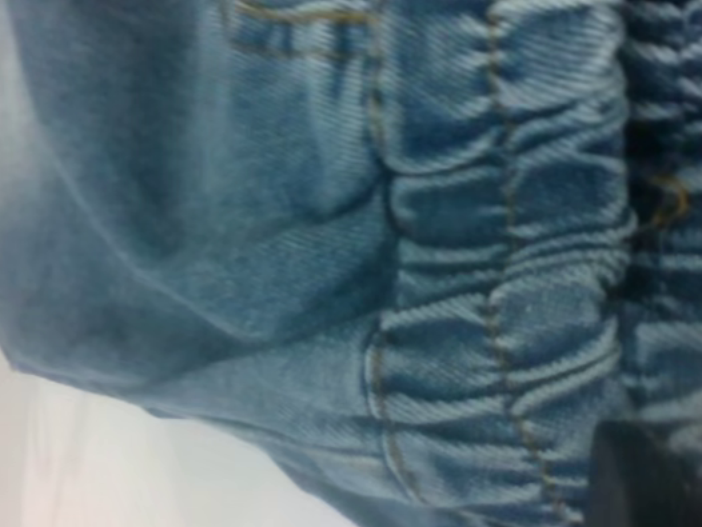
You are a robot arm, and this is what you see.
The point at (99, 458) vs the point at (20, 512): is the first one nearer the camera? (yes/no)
Yes.

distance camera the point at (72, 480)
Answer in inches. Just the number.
15.6

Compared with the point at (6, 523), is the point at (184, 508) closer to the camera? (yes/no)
Yes.

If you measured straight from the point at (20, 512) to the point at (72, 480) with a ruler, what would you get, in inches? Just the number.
2.5

